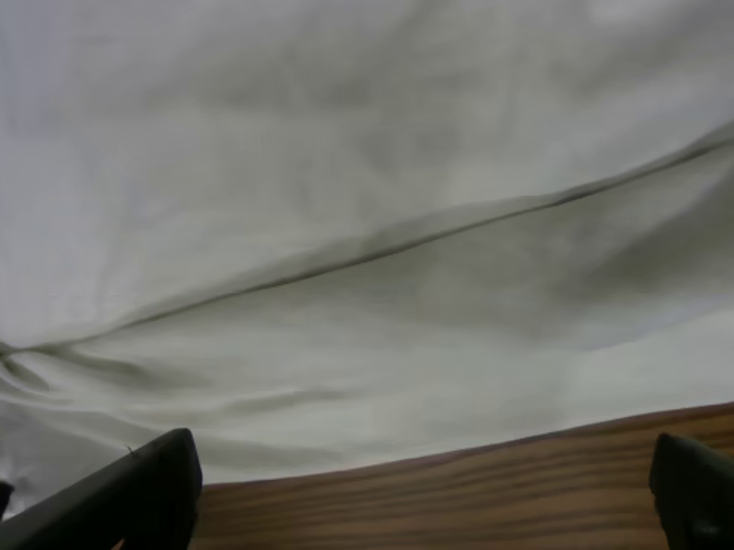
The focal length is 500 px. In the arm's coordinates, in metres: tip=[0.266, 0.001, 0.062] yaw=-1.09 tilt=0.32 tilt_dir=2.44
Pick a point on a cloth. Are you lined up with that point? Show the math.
Cloth: at (364, 231)
Going straight down, the gripper lands at: (508, 263)
Error right in the image ≈ -0.050 m
Error up in the image ≈ 0.004 m
Image right, in the arm's axes = (cos(yaw), sin(yaw)) = (cos(-1.09), sin(-1.09)) = (0.462, -0.887)
Image up, in the arm's axes = (-sin(yaw), cos(yaw)) = (0.887, 0.462)
Move = error right * image right + error up * image up = -0.050 * (0.462, -0.887) + 0.004 * (0.887, 0.462) = (-0.020, 0.046) m
Goal = tip + move = (0.266, 0.001) + (-0.020, 0.046) = (0.246, 0.047) m
Length of the move = sqrt((-0.020)^2 + 0.046^2) = 0.050 m
Lined up (within 0.02 m)? 0.050 >= 0.02, so no
